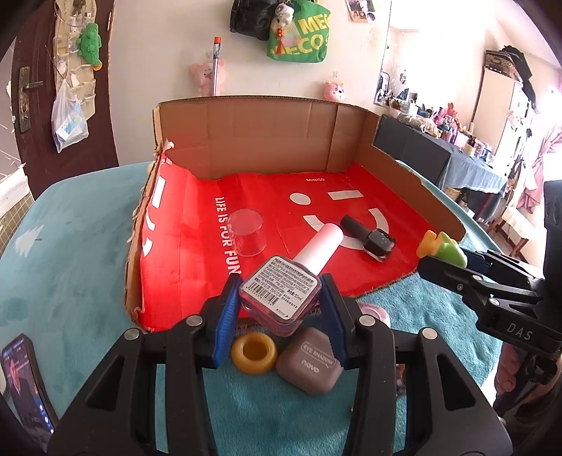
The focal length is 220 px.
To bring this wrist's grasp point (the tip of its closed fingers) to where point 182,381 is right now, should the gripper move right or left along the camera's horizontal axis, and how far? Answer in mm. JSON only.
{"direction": "left", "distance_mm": 28}

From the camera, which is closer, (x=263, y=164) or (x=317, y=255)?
(x=317, y=255)

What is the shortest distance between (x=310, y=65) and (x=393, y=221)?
1.182 meters

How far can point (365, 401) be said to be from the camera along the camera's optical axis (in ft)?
0.134

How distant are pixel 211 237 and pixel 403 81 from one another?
170.6 centimetres

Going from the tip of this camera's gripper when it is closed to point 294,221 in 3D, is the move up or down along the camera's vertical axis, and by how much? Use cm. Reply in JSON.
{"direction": "up", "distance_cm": 3.8}

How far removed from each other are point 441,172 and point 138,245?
4.061ft

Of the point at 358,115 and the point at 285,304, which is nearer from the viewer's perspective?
the point at 285,304

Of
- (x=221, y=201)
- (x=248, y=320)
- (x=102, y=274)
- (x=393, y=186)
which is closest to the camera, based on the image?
(x=248, y=320)

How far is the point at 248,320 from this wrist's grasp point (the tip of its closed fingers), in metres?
0.042

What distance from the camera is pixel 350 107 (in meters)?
0.325

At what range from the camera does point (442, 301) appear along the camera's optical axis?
0.200m

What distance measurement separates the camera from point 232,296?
0.096 m

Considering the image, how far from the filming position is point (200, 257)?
213mm

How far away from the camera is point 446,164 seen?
0.842 m

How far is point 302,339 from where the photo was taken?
0.151 m

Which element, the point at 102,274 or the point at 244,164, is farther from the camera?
the point at 244,164

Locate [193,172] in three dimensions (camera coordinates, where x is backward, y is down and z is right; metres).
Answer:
(-0.320, -0.083, -0.137)

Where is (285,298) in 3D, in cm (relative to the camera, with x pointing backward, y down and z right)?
(-10.0, 3.6, 0.3)

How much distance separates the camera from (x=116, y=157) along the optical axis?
1.125 m

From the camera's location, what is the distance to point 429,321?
18.0cm

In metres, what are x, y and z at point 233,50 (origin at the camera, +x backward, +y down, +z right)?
(-0.886, -0.952, -0.252)

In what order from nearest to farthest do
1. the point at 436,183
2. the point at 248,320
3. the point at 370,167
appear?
the point at 248,320 → the point at 370,167 → the point at 436,183

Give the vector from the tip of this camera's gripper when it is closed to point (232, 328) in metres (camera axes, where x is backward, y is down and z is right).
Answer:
(0.042, 0.013, -0.021)

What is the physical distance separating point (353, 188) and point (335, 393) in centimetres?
33.1

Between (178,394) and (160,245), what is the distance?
17.4 centimetres
